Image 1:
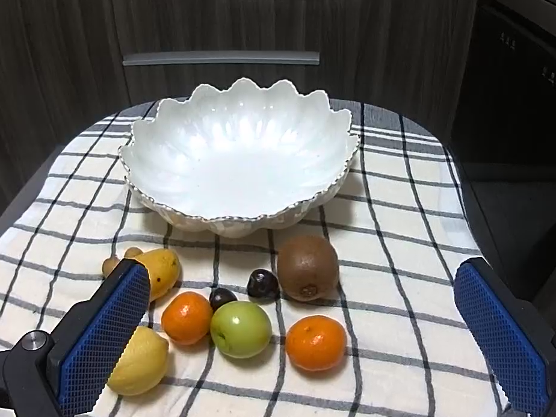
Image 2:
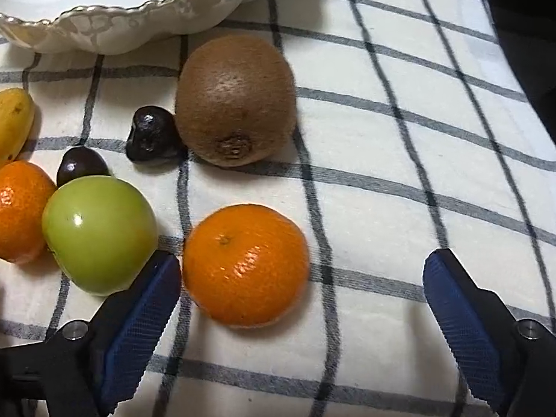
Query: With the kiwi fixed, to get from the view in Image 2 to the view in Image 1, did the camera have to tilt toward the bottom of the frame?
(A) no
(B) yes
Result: A
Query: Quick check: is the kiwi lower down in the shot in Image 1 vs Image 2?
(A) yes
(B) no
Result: A
